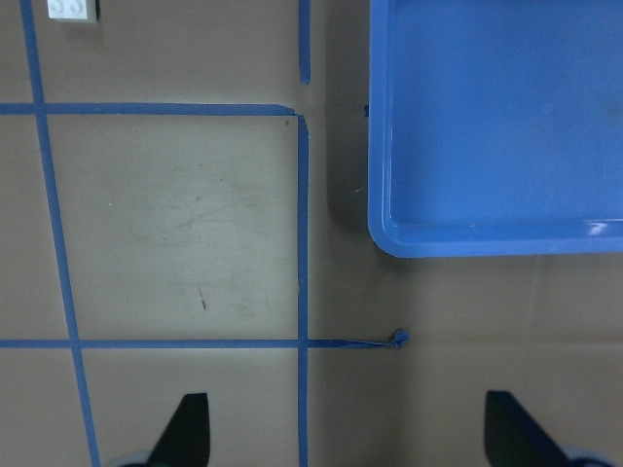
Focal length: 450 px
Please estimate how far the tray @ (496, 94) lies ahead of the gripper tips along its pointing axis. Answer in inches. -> 10.4 inches
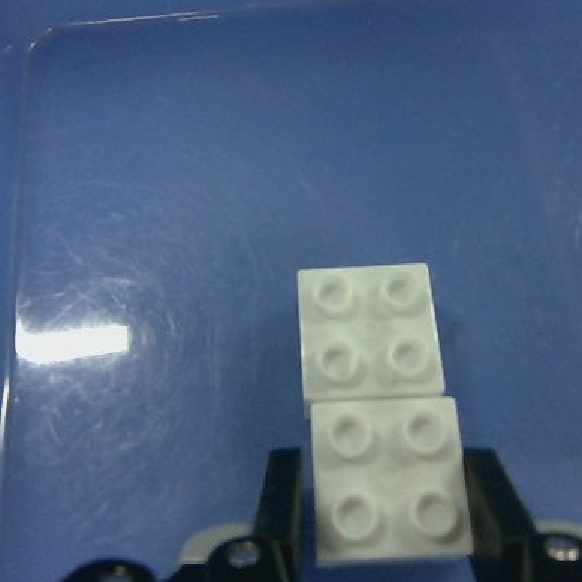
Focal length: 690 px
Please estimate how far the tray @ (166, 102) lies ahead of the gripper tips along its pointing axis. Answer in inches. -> 2.4 inches
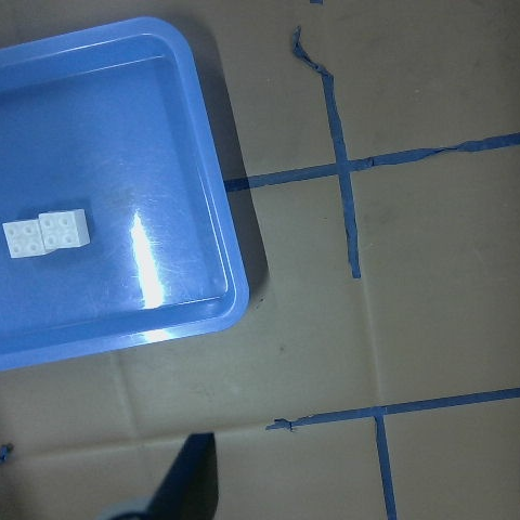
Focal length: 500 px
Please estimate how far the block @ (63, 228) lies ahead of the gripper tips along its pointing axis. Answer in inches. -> 11.2 inches
